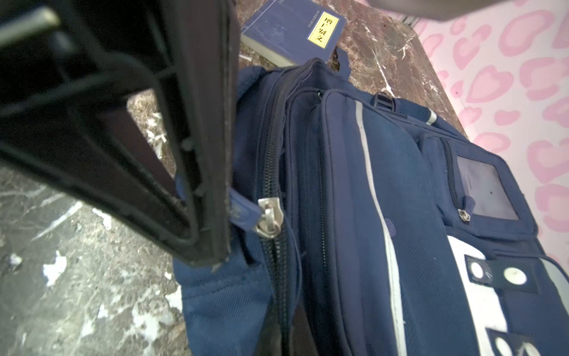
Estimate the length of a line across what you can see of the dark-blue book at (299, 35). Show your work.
Physical size ≈ 13.4 cm
Opposite edges: (253, 14), (332, 51)
Size in the image = √((332 - 253)² + (51 - 14)²) = 87 px
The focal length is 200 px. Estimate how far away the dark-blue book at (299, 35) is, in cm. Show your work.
Distance = focal length · physical size / size in the image = 200 · 13.4 / 87 = 30.8 cm
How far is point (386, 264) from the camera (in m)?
0.13
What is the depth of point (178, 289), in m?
0.15
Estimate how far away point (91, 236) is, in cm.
14.8
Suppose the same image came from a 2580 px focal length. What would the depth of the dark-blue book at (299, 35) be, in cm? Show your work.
Distance = focal length · physical size / size in the image = 2580 · 13.4 / 87 = 397.4 cm
